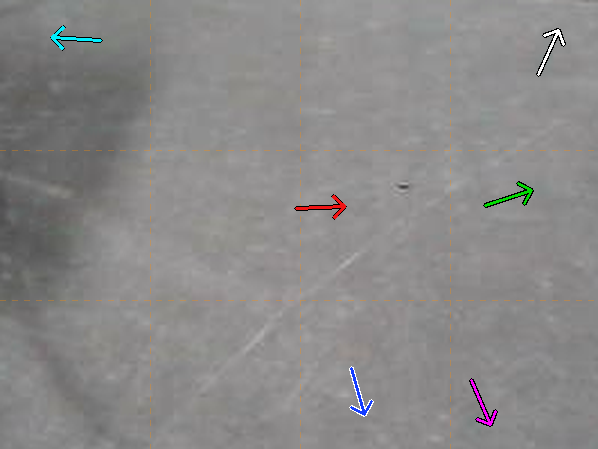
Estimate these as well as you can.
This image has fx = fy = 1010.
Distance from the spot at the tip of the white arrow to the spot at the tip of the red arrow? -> ~10.9 inches
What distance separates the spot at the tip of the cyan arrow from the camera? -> ~22.7 inches
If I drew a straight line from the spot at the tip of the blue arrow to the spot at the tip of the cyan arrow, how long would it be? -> ~13.7 inches
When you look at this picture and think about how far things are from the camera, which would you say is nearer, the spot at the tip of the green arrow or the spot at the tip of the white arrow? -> The spot at the tip of the green arrow
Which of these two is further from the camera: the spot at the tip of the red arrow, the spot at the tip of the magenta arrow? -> The spot at the tip of the red arrow
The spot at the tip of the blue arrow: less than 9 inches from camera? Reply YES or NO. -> NO
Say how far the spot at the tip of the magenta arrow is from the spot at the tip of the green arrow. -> ~6.5 inches
